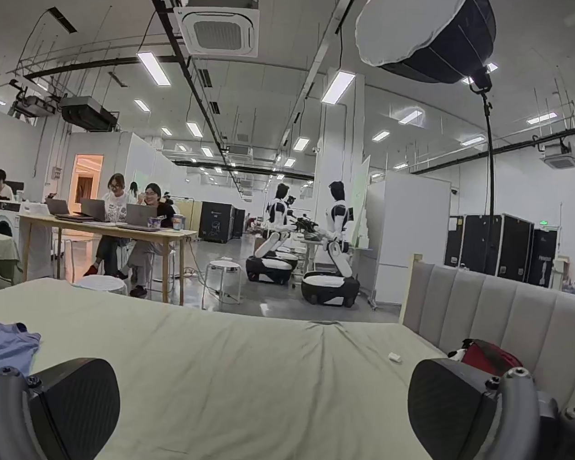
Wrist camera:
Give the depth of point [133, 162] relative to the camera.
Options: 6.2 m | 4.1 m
6.2 m

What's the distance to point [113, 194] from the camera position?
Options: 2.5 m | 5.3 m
2.5 m

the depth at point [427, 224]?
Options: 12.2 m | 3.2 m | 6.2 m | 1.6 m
3.2 m

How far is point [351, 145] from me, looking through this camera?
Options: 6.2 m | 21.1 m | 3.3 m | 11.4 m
6.2 m

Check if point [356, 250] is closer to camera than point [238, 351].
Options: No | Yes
No

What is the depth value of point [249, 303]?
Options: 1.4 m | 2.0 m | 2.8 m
2.8 m

